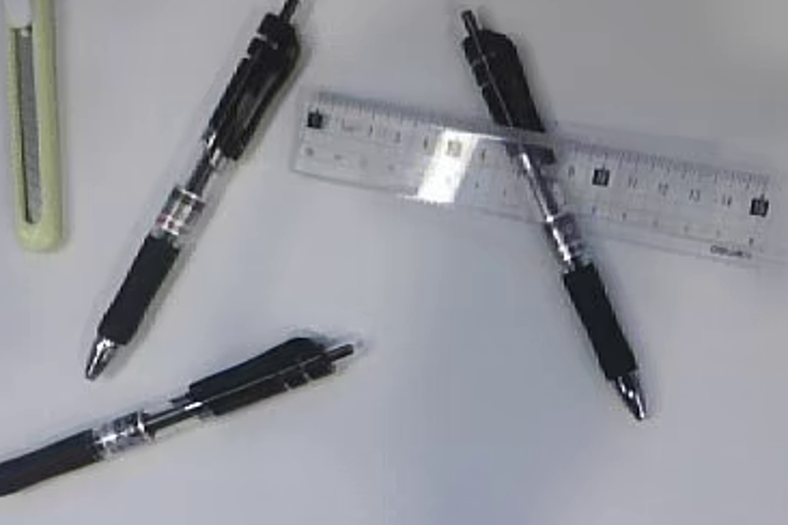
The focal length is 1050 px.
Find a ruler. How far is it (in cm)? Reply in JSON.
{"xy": [679, 205], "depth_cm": 33.6}
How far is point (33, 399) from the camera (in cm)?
37.2
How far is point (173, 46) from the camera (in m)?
0.367
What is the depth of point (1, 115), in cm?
37.3
